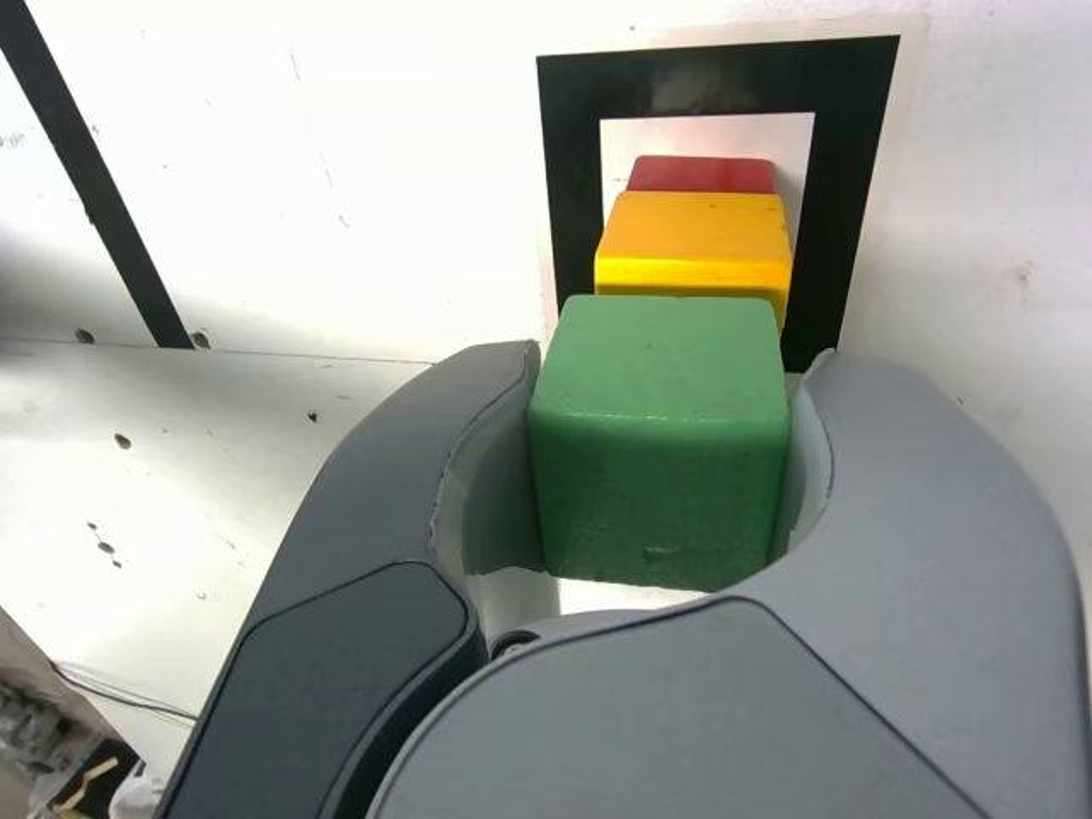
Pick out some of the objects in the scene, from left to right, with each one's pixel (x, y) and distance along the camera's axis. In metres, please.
1. red block: [650, 173]; 0.191 m
2. yellow block: [652, 243]; 0.143 m

